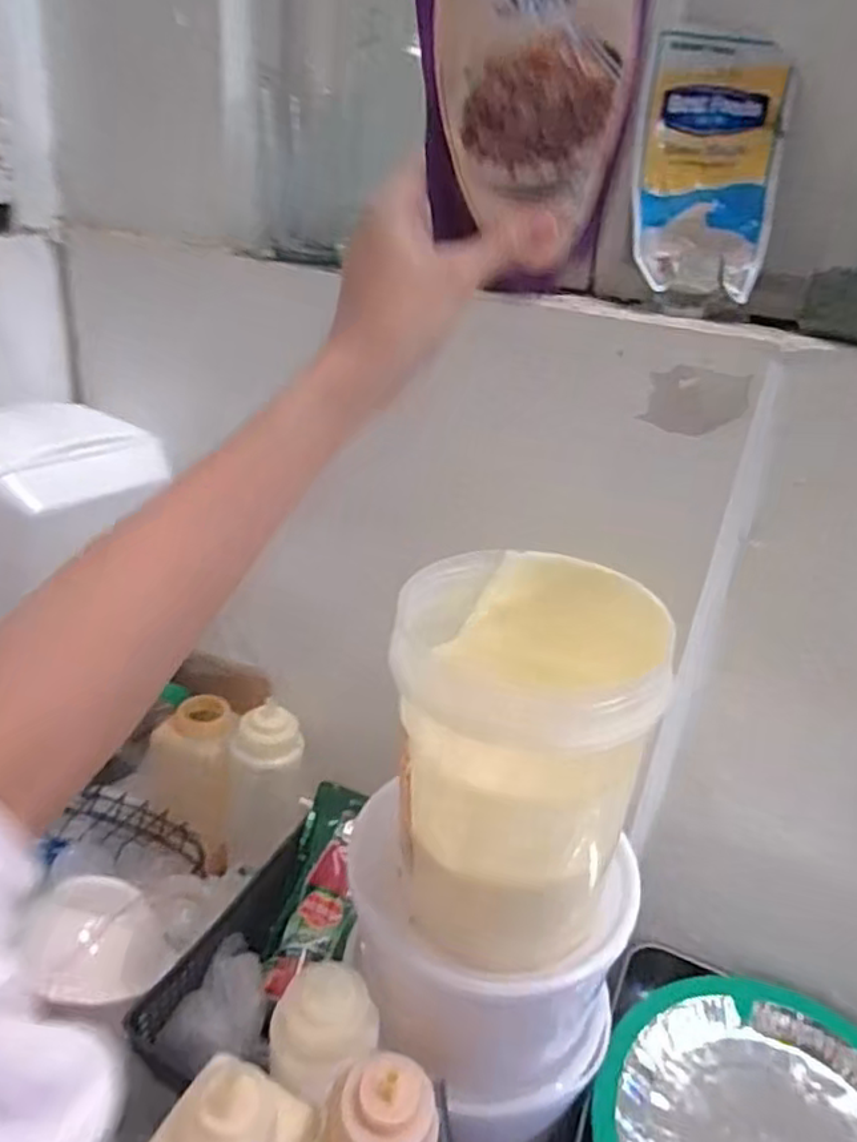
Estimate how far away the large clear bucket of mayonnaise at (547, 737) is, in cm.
48.1
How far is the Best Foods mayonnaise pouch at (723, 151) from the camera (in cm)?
49.1
